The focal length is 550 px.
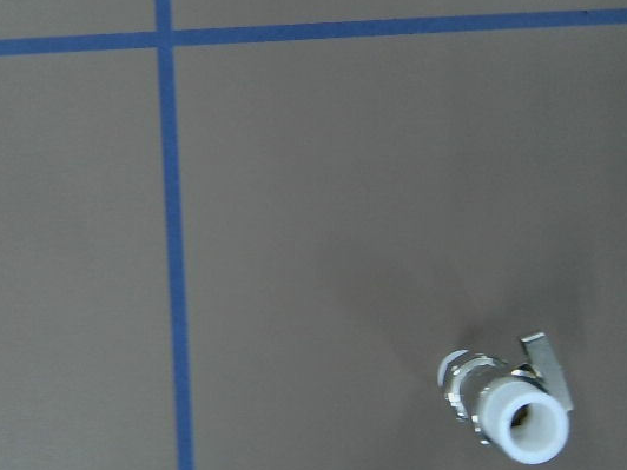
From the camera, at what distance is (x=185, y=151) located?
0.34 meters

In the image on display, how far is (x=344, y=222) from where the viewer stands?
34.7 cm

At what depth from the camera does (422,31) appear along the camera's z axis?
1.144 ft

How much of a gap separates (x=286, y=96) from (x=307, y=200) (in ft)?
0.22

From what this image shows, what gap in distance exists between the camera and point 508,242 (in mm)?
354

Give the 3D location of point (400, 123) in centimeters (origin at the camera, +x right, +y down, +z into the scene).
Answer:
(5.5, -7.1, 34.8)

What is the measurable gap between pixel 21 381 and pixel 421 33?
332 millimetres

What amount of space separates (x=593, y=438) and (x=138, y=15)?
1.297 ft

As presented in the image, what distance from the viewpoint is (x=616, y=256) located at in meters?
0.36

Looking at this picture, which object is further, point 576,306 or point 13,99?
point 576,306

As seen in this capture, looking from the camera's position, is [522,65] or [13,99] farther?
[522,65]

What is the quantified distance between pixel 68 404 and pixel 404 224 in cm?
23.9

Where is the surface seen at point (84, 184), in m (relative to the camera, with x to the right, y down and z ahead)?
(-0.143, -0.032, 0.335)

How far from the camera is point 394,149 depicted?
0.35 m

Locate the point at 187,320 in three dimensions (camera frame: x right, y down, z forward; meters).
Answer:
(-0.079, 0.054, 0.341)

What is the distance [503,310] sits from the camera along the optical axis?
0.35 m

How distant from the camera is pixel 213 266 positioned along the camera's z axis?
34.1 cm

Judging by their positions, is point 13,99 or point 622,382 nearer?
point 13,99

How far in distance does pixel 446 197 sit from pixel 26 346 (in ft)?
0.92

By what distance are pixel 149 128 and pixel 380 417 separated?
0.764 ft

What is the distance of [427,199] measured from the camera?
350 millimetres
